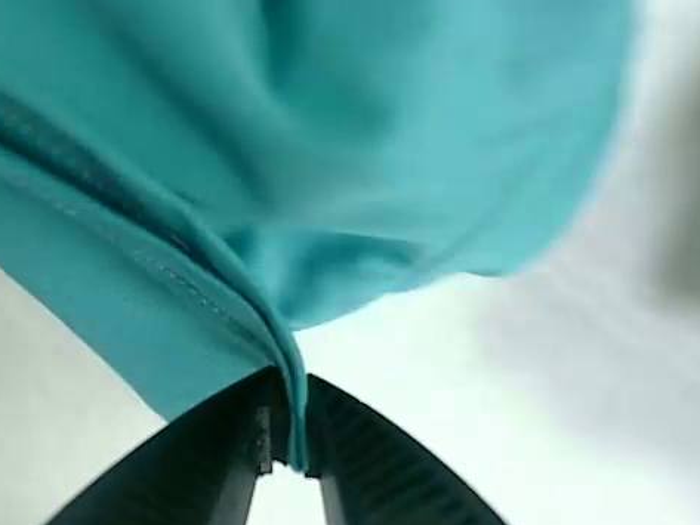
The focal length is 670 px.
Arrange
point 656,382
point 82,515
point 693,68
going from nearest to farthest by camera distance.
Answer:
point 82,515
point 693,68
point 656,382

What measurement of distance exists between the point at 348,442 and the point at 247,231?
2.41 inches

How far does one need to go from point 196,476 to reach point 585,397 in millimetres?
120

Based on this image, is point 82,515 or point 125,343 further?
point 125,343

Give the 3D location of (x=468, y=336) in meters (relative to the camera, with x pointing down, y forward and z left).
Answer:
(0.019, 0.175, -0.031)

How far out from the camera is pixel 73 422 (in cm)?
18.0

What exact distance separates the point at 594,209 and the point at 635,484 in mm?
85

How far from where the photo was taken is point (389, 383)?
7.05 inches

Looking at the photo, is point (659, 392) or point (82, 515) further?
point (659, 392)

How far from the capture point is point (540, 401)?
0.183m

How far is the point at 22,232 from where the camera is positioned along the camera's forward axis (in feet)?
0.505

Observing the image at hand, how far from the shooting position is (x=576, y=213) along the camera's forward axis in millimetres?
163

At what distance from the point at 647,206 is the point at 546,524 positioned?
0.098 m

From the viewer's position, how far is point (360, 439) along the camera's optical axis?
0.369ft

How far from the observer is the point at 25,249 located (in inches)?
6.12

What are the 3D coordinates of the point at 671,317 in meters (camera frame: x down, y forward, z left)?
(0.014, 0.174, -0.082)

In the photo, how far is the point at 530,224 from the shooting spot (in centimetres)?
15.7

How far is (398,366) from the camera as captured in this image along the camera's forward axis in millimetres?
177

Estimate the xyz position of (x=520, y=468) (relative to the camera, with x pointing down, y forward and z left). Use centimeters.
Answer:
(5.9, 19.0, -4.8)

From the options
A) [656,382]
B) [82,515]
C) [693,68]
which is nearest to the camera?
[82,515]

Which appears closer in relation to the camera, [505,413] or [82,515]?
[82,515]

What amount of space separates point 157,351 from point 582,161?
11.0cm

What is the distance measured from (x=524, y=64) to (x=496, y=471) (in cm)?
11.1
